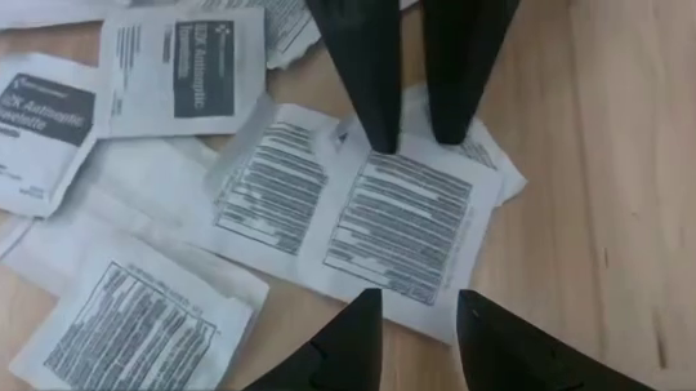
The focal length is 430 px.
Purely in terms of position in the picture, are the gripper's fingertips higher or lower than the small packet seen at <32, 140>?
In the picture, the gripper's fingertips appear lower than the small packet seen at <32, 140>.
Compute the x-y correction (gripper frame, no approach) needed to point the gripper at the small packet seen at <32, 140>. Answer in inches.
You'd move 5.0 in to the left and 1.4 in up.
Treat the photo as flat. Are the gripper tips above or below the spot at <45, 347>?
The gripper tips appear above the spot at <45, 347> in the photo.
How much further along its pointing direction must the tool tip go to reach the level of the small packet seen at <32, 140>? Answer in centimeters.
4.2 cm.
